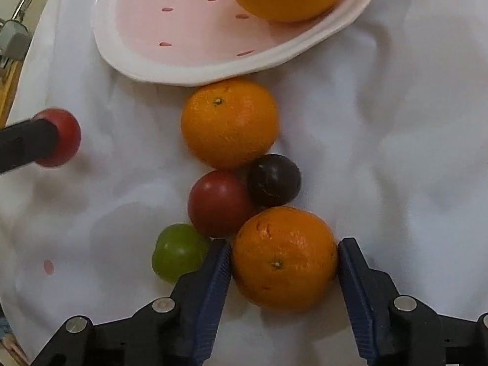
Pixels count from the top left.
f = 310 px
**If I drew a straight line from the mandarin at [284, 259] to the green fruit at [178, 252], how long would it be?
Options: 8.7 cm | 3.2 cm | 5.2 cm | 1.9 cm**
5.2 cm

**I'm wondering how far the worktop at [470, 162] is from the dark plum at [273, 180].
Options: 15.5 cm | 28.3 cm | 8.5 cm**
8.5 cm

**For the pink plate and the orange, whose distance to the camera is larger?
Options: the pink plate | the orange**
the pink plate

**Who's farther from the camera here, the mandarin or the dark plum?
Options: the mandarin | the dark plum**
the dark plum

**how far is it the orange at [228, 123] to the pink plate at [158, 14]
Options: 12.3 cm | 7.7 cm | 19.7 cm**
12.3 cm

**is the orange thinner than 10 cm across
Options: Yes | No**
Yes

